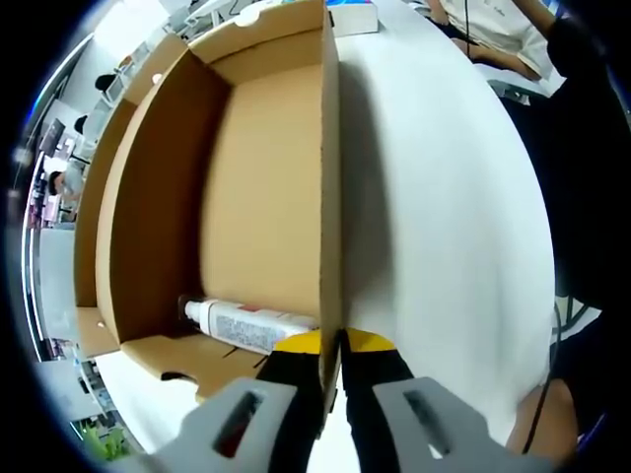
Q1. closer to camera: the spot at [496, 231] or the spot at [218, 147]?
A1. spot at [496, 231]

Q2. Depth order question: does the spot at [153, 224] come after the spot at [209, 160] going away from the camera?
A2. No

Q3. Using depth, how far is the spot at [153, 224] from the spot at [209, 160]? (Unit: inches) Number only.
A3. 3.5

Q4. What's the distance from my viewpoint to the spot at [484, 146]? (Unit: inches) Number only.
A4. 5.5

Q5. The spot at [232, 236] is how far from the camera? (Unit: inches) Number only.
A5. 6.4

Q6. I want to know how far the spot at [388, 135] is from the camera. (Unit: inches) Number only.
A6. 6.1

